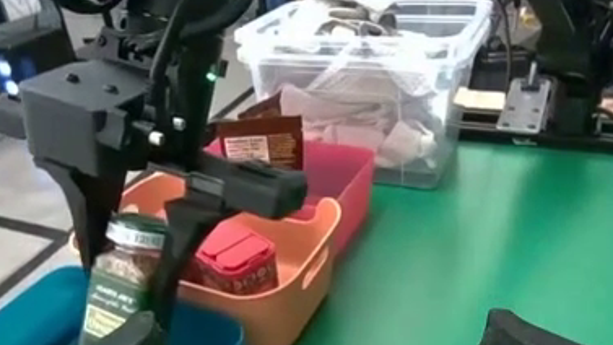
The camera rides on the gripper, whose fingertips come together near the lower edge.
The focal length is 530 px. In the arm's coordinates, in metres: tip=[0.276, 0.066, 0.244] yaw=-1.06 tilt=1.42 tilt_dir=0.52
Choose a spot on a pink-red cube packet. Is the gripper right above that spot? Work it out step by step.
Pink-red cube packet: at (233, 254)
Going straight down, the gripper lands: below the image
Gap right in the image ≈ -0.049 m
Gap up in the image ≈ 0.265 m
Image right, in the arm's axes = (cos(yaw), sin(yaw)) = (cos(-1.06), sin(-1.06)) = (0.489, -0.872)
Image up, in the arm's axes = (-sin(yaw), cos(yaw)) = (0.872, 0.489)
Move = gap right × image right + gap up × image up = -0.049 × (0.489, -0.872) + 0.265 × (0.872, 0.489) = (0.207, 0.172) m
Target = tip + move = (0.276, 0.066) + (0.207, 0.172) = (0.483, 0.238) m
Length of the move = √(0.207² + 0.172²) = 0.269 m
Lined up (within 0.02 m)? 0.269 ≥ 0.02, so no
